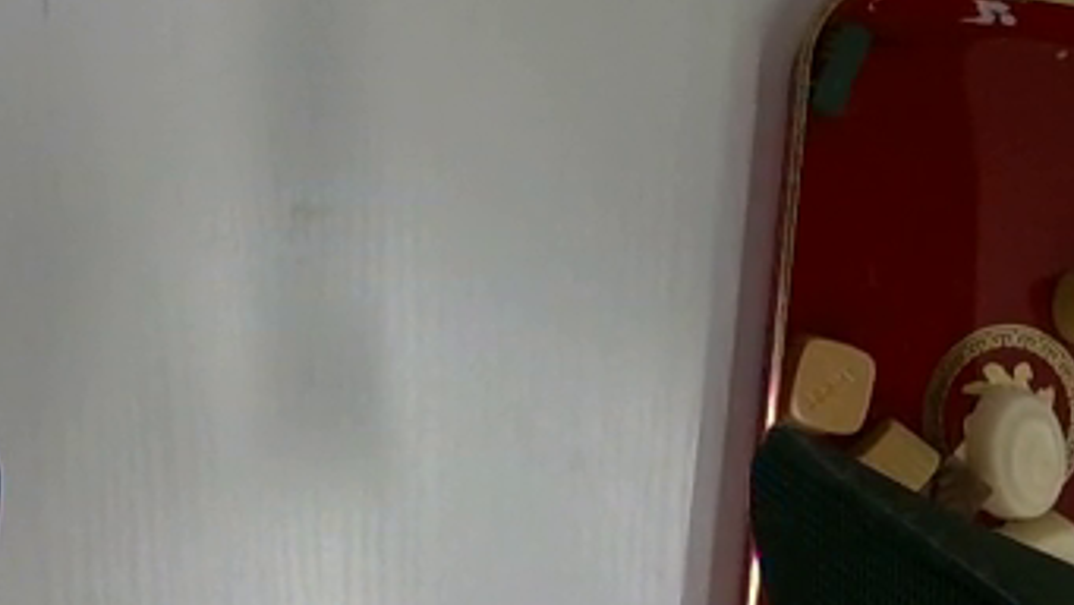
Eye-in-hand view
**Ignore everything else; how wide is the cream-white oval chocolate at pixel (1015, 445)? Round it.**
About 3 cm across.

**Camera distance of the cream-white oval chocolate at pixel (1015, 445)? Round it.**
Somewhere near 35 cm.

